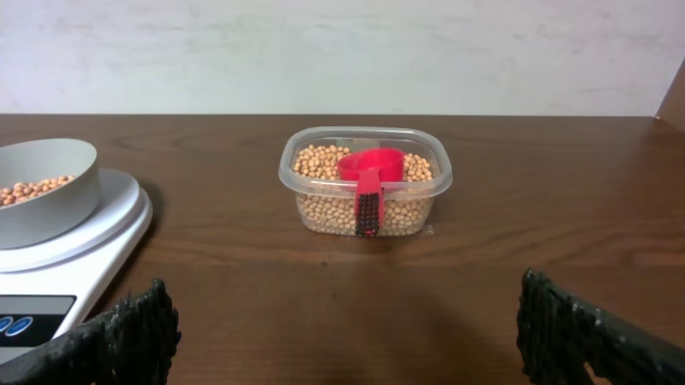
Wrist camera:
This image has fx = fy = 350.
[INFO] the scale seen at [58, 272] left-right offset from the gripper axis: left 0.226 m
[INFO] TCP lateral offset to the bowl seen at [39, 218]: left 0.228 m
[INFO] fingertip approach offset of the bowl seen at [39, 218]: 0.154 m
[INFO] tool tip to the scale along axis: 0.150 m
